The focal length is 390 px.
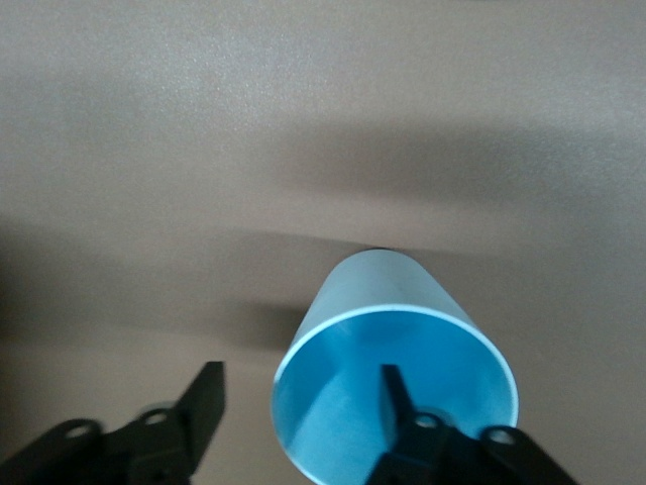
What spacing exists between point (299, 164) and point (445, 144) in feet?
0.220

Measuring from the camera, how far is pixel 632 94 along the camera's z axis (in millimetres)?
164

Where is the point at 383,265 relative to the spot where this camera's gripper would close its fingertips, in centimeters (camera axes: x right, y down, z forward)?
(3.4, -5.4, 0.1)

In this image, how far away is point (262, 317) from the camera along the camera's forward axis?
209 mm

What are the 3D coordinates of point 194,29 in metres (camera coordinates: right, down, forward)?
(-0.057, -0.094, 0.167)

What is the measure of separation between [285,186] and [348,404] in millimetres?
103

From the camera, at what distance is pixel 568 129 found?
0.557ft

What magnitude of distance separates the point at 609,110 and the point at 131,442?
0.215 metres

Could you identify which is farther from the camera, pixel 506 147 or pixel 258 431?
pixel 258 431

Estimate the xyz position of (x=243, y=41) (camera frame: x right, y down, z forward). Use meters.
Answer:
(-0.036, -0.088, 0.168)

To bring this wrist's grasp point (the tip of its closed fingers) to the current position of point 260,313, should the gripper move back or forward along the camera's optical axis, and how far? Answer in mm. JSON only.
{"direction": "forward", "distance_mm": 44}

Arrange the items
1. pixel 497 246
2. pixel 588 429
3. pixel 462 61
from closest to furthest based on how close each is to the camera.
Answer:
pixel 462 61 → pixel 497 246 → pixel 588 429

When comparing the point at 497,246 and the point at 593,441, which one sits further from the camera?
the point at 593,441

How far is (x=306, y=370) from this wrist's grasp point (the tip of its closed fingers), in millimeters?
10

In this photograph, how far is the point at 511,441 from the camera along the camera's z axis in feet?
0.335

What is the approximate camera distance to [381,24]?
162 millimetres

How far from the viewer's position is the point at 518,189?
0.588 ft

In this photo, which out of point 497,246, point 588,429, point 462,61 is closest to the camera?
point 462,61

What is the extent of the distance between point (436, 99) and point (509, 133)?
0.118ft

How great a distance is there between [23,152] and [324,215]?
5.92 inches

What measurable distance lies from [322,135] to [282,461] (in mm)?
194

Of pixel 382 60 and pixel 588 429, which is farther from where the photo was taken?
pixel 588 429

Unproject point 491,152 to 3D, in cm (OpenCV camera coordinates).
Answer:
(7.4, -4.2, 17.5)

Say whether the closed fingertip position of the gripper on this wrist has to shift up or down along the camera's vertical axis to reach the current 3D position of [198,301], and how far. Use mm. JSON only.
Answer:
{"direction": "up", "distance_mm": 33}

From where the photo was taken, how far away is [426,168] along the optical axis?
179 millimetres

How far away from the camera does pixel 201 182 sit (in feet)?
0.618

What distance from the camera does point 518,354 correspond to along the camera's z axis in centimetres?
20.6
